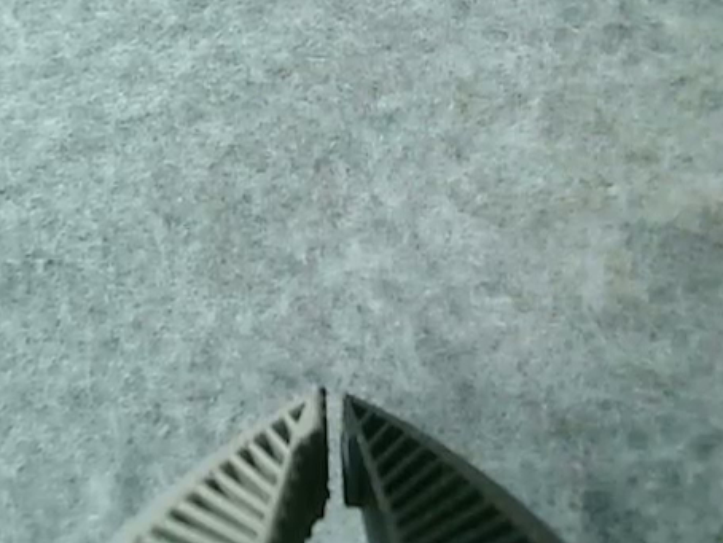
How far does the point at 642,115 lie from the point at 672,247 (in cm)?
3.6

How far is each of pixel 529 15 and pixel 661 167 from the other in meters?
0.055

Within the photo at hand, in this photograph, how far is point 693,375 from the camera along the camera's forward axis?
154 mm

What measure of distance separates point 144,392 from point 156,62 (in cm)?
9.1

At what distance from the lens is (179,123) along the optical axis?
195 millimetres

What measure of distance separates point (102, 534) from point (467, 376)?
0.087 meters

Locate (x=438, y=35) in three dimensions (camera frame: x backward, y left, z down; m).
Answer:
(-0.194, -0.021, -0.063)

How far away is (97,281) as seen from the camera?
18.2cm

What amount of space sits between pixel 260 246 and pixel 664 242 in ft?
0.319

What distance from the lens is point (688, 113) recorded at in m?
0.175

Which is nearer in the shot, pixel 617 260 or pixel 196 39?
pixel 617 260

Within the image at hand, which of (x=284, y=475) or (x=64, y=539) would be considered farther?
(x=64, y=539)

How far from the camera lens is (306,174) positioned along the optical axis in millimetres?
185

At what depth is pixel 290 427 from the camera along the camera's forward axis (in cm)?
11.1

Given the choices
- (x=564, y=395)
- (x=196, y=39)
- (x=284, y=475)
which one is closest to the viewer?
(x=284, y=475)

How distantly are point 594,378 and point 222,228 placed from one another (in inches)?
3.81

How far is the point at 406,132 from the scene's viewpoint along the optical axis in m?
0.185

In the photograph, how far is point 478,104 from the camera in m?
0.185

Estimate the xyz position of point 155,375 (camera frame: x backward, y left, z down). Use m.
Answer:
(-0.171, 0.048, 0.024)

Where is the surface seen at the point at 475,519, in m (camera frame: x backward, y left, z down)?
(-0.091, -0.015, 0.032)

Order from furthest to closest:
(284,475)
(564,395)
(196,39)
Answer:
(196,39) > (564,395) > (284,475)

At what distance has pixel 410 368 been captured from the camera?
6.43 inches

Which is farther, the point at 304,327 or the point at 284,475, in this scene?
the point at 304,327
